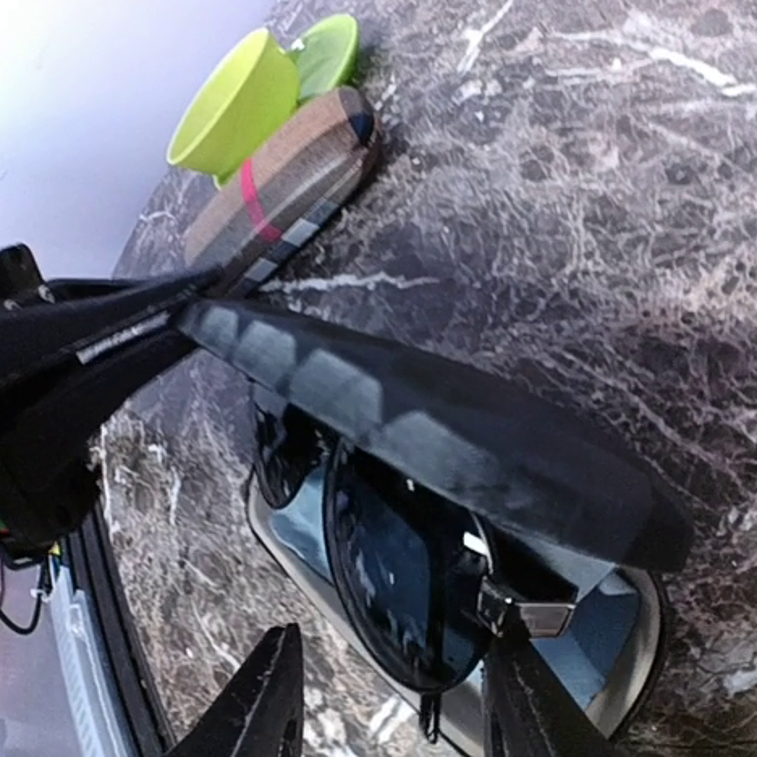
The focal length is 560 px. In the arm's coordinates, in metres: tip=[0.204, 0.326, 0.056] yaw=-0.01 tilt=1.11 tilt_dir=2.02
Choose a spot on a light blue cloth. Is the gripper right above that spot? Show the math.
Light blue cloth: pixel (584, 655)
Where the gripper would land: (431, 650)
Offset right in the picture: about 0.020 m
Offset up in the picture: about -0.004 m
Picture right, in the arm's axes = (cos(yaw), sin(yaw)) = (cos(-0.01), sin(-0.01)) = (1.000, -0.010)
Picture up, in the arm's axes = (-sin(yaw), cos(yaw)) = (0.010, 1.000)
Move = offset right * picture right + offset up * picture up = 0.020 * (1.000, -0.010) + (-0.004) * (0.010, 1.000) = (0.020, -0.004) m
Target = tip + move = (0.204, 0.326) + (0.020, -0.004) = (0.224, 0.322) m
Length of the move = sqrt(0.020^2 + (-0.004)^2) = 0.02040 m
Lined up (within 0.02 m)? 0.02040 >= 0.02, so no
